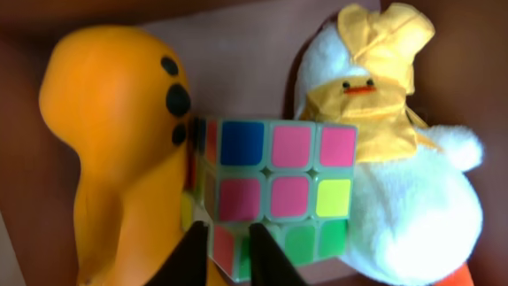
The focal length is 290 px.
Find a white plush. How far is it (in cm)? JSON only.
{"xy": [416, 211], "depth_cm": 10.8}
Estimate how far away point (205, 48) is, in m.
0.16
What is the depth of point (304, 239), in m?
0.11
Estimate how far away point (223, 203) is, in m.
0.10
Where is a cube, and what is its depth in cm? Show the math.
Pixel: (290, 194)
Edges: (289, 173), (289, 220)
Apparent size = 220 - 173 = 47 px
Actual size ≈ 1.8 cm
Depth = focal length × actual size / apparent size = 290 × 1.8 / 47 = 11.1 cm
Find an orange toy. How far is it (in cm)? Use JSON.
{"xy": [115, 101], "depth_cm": 11.0}
